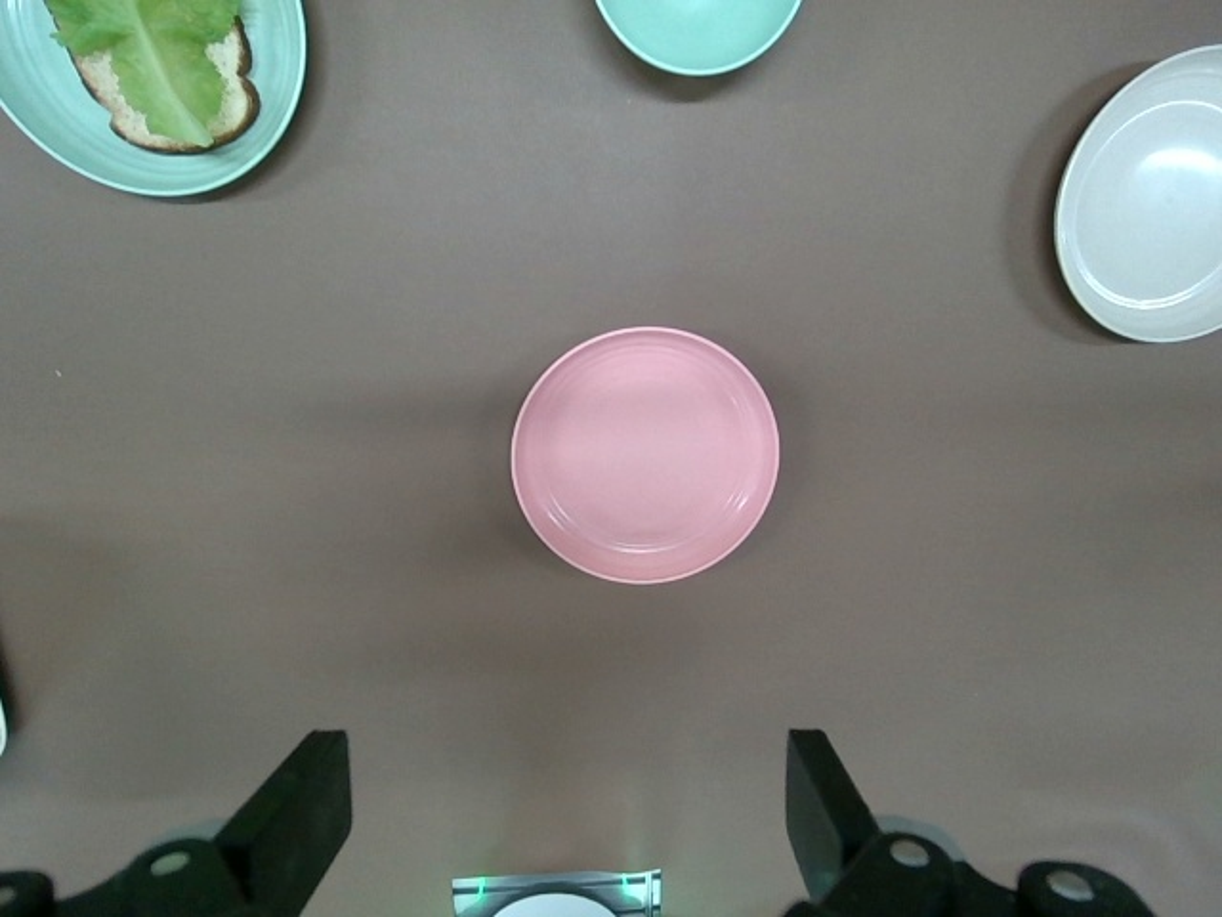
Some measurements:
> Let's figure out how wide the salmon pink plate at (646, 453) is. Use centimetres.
~19.8cm
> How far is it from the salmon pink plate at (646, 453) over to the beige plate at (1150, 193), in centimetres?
~40.8cm
